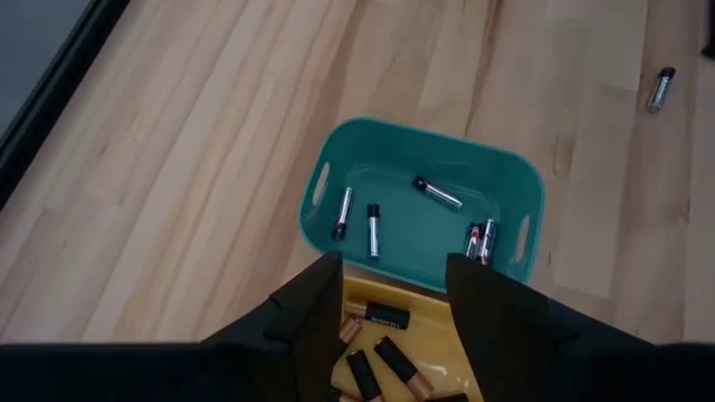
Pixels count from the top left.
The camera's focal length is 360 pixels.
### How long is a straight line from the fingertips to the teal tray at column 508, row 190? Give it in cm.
19.3

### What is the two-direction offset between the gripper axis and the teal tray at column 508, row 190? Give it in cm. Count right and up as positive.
(10.1, -2.7)

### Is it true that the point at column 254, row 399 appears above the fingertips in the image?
no

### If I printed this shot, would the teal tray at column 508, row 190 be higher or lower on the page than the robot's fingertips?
higher

